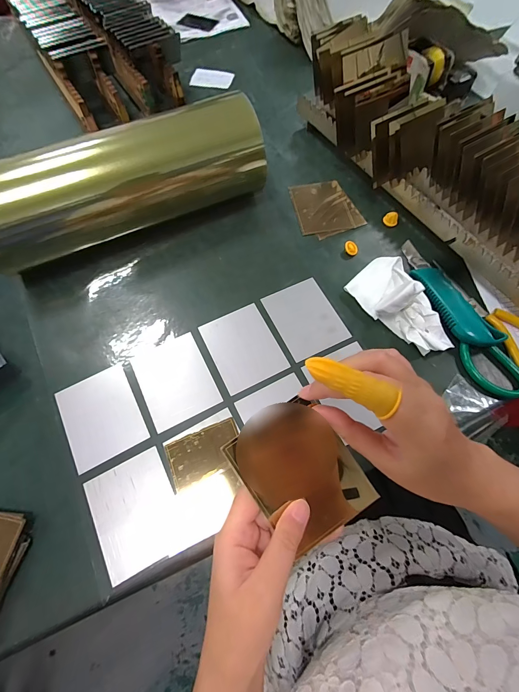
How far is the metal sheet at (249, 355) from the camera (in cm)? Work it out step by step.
Opposite edges: (227, 314), (260, 382)
Real span ≈ 9.3 cm
Apparent span = √((260 - 227)² + (382 - 314)²) = 76 px
Focal length ≈ 310 px
Distance from the camera = focal length · real span / apparent span = 310 · 9.3 / 76 = 37.9 cm
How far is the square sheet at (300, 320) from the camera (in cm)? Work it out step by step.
Opposite edges: (288, 287), (324, 350)
Real span ≈ 9.3 cm
Apparent span = √((324 - 288)² + (350 - 287)²) = 73 px
Distance from the camera = focal length · real span / apparent span = 310 · 9.3 / 73 = 39.5 cm
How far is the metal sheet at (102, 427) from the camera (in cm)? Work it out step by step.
Opposite edges: (83, 380), (115, 457)
Real span ≈ 9.3 cm
Apparent span = √((115 - 83)² + (457 - 380)²) = 83 px
Distance from the camera = focal length · real span / apparent span = 310 · 9.3 / 83 = 34.7 cm
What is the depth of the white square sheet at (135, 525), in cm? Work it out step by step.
Opposite edges: (121, 463), (150, 566)
Real span ≈ 10.8 cm
Apparent span = √((150 - 121)² + (566 - 463)²) = 107 px
Distance from the camera = focal length · real span / apparent span = 310 · 10.8 / 107 = 31.3 cm
